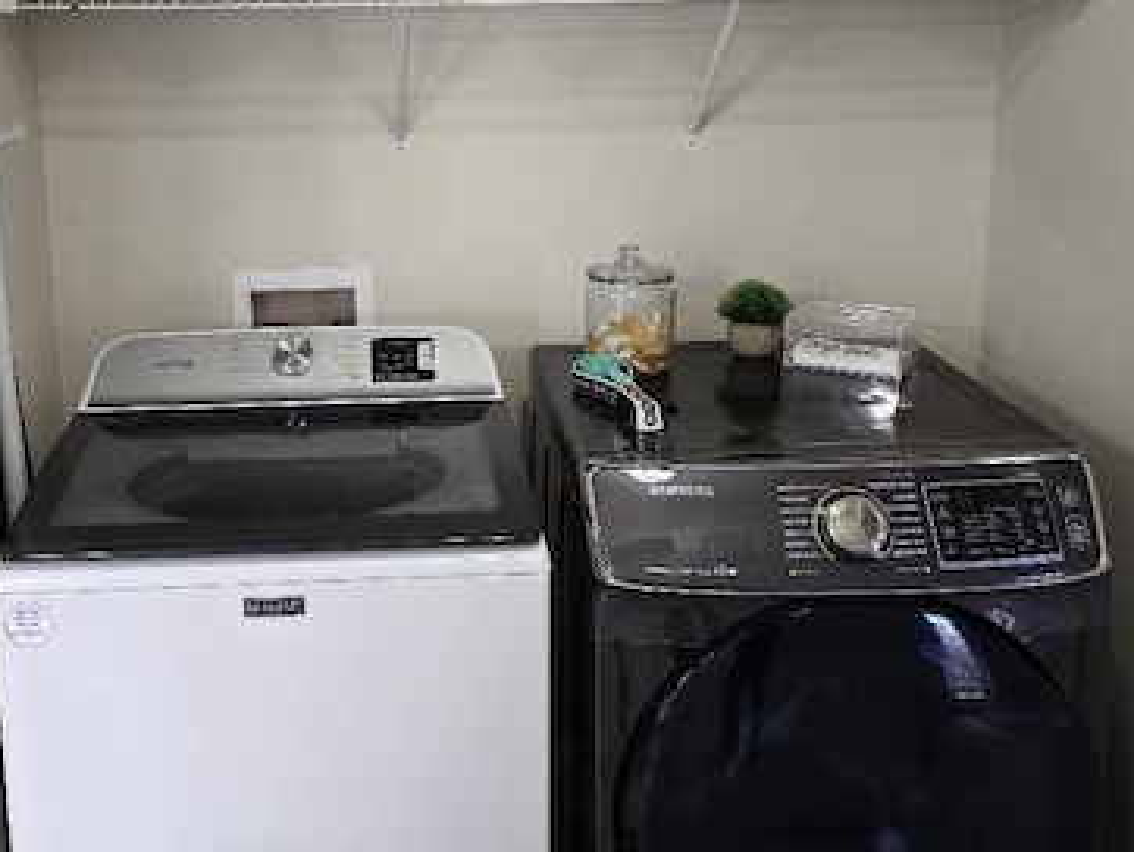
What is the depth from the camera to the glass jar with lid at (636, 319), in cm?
199.2
